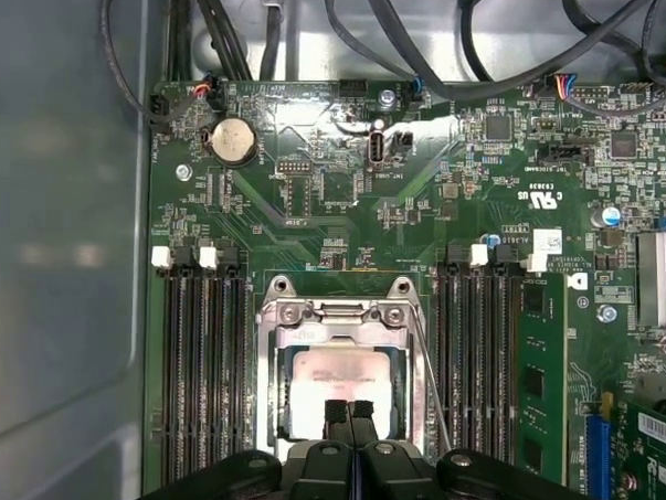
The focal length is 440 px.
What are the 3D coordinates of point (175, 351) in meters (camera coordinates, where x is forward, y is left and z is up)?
(0.195, 0.071, -0.046)

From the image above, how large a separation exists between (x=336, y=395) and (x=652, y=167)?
178 mm

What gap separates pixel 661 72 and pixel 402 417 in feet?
0.643

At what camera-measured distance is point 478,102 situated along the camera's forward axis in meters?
0.205

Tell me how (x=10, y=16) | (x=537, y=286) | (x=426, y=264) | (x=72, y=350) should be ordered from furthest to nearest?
1. (x=426, y=264)
2. (x=537, y=286)
3. (x=72, y=350)
4. (x=10, y=16)

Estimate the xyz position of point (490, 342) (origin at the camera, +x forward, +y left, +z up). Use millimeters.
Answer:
(196, -70, -41)

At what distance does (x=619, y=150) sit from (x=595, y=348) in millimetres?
92

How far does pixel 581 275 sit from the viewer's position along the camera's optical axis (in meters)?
0.201

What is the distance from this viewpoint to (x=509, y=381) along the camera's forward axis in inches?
7.67

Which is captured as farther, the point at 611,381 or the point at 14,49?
the point at 611,381

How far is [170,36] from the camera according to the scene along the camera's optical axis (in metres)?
0.220

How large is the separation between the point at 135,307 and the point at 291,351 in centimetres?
7.3

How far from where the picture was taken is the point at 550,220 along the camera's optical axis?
202 mm

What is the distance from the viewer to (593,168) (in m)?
0.203

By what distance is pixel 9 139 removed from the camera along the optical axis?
0.119 m

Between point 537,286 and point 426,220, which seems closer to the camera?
point 537,286

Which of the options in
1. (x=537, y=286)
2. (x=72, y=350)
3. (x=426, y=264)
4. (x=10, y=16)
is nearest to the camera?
(x=10, y=16)

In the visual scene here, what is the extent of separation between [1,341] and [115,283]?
0.063 meters

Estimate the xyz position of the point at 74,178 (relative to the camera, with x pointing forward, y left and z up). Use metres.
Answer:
(0.150, 0.090, 0.025)

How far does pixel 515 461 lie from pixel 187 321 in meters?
0.157

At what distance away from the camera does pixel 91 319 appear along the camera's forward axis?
0.161 meters

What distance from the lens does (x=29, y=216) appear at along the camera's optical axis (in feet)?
0.418

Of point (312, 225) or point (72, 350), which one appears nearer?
point (72, 350)
